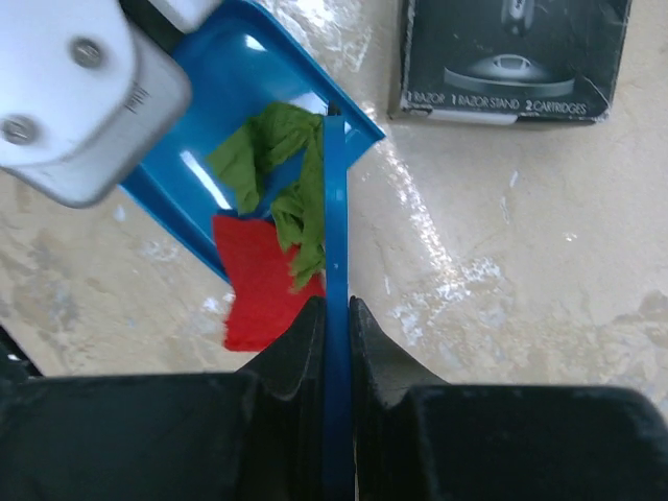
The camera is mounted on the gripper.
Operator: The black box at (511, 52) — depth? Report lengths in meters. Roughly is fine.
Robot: 0.18 metres
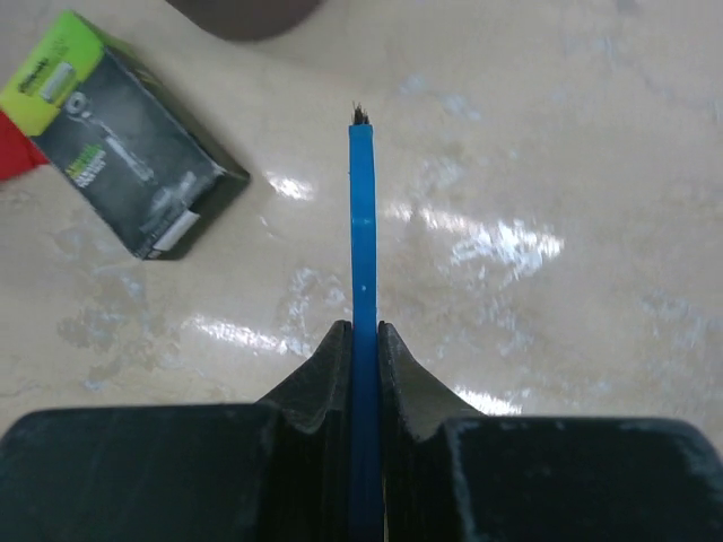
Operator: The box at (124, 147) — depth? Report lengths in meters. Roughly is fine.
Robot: 0.33 metres
